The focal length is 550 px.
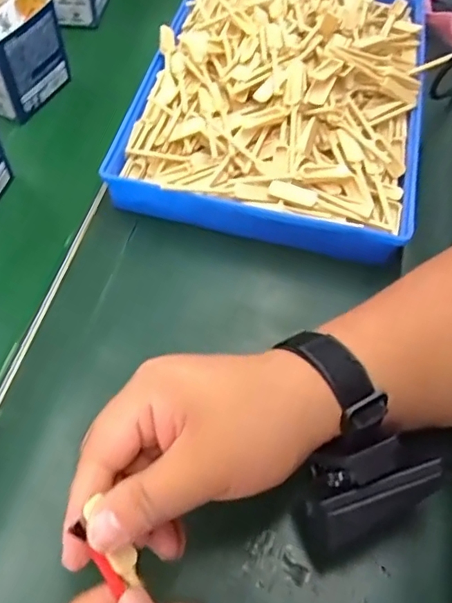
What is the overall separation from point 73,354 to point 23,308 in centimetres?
17.8

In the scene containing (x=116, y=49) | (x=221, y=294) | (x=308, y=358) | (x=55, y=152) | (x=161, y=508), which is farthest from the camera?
(x=116, y=49)

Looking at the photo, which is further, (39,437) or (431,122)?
(431,122)

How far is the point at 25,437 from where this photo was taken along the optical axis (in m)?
0.35

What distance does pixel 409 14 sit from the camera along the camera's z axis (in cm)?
53.2

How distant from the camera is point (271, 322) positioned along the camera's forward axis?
0.41 metres

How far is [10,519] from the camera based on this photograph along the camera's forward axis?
1.078ft

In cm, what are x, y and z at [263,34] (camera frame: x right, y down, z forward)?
(3.3, -23.2, 45.7)

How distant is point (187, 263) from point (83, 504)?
20.2 centimetres

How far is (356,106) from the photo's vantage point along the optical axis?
1.480 ft

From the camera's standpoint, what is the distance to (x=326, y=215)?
1.305 feet

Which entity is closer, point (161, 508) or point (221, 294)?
point (161, 508)

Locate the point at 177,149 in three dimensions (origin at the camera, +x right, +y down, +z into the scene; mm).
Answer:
(-40, -127, 446)

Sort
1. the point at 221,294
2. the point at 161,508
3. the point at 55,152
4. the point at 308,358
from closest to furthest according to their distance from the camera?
the point at 161,508 < the point at 308,358 < the point at 221,294 < the point at 55,152

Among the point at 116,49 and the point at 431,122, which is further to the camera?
the point at 116,49

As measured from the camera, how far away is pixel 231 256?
0.42 meters

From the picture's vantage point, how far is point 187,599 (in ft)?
1.05

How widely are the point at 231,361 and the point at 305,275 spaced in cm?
15.6

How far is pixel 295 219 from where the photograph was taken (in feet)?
1.30

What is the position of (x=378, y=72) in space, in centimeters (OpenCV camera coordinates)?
(12.6, -19.0, 44.9)

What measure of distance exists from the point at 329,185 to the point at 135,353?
0.19m

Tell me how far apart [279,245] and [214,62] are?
17.5cm

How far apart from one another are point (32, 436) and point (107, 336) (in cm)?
8.2
